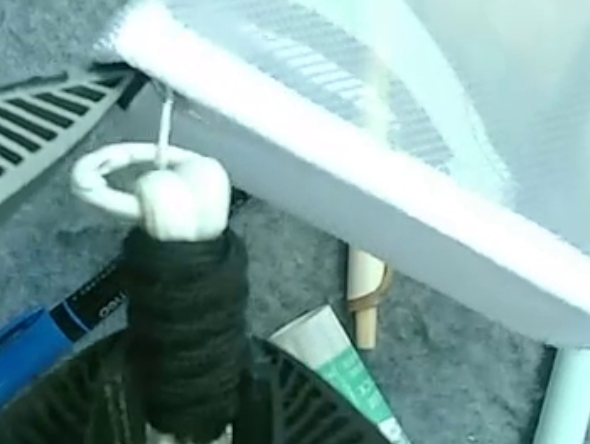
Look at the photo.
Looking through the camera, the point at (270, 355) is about 122 mm away.
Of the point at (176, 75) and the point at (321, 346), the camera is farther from the point at (321, 346).
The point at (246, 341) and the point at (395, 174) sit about 37 mm from each other.
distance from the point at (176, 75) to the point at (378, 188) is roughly 39 mm
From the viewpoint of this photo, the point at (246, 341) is 117 mm away.
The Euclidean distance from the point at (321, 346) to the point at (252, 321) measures 25 mm.
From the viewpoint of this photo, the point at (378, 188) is 127 mm away.
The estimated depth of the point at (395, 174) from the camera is 128 mm.
